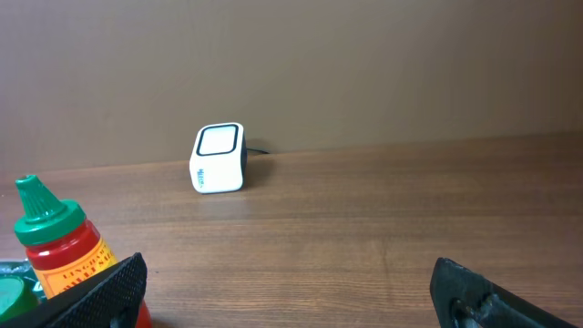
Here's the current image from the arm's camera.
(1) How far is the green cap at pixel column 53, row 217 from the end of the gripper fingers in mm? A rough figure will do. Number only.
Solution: 197
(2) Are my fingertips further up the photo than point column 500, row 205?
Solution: no
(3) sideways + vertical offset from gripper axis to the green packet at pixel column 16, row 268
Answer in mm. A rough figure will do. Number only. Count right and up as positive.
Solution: (-336, -196)
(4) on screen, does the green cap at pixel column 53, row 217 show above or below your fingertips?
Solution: above
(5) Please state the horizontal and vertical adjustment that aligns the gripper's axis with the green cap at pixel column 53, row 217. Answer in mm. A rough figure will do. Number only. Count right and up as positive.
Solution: (-165, -48)
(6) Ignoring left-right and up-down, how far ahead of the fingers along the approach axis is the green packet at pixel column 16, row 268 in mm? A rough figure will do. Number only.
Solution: 200
